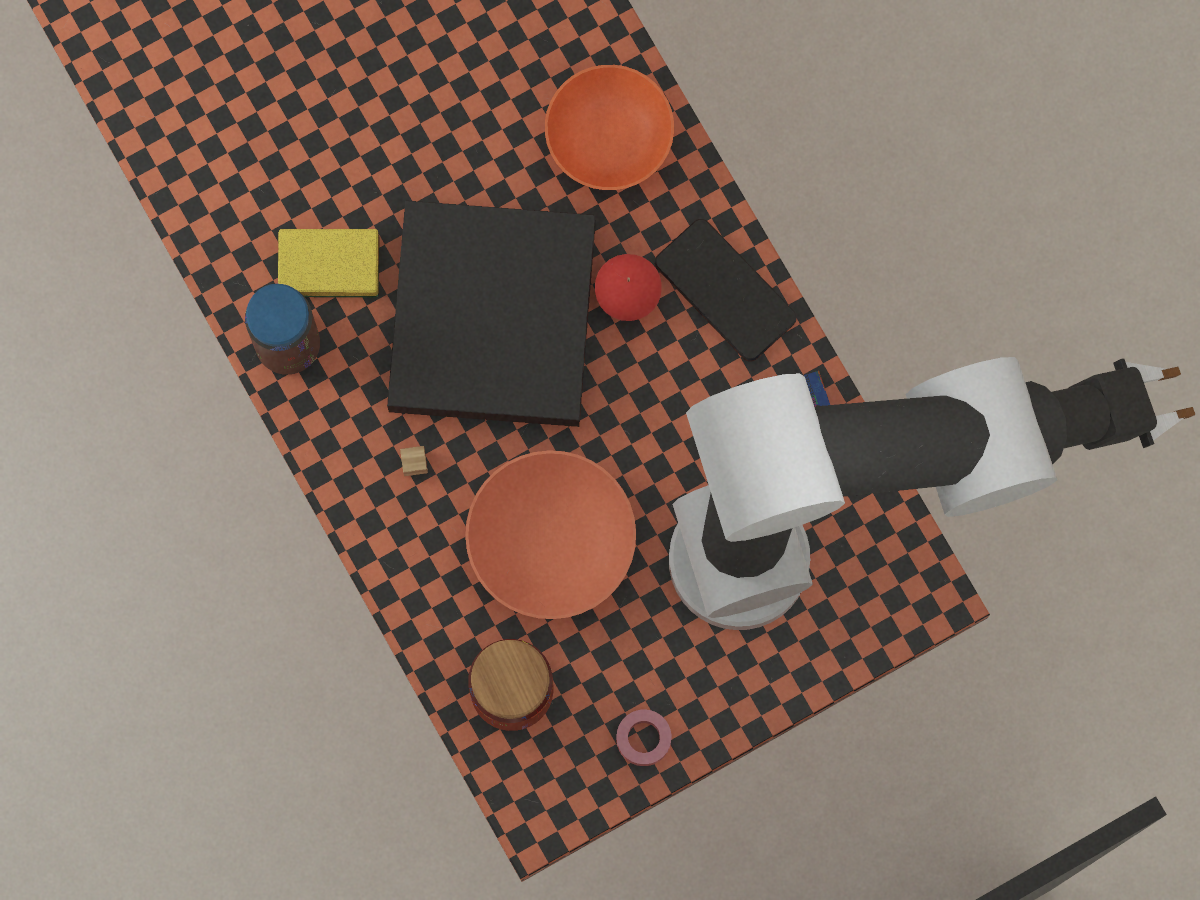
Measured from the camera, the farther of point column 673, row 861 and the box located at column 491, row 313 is point column 673, row 861.
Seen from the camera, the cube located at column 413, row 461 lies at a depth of 4.09 m.
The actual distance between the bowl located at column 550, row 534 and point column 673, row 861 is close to 0.80 m.
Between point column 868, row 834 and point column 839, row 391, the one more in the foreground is point column 839, row 391.
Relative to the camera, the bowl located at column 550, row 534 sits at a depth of 4.10 m.
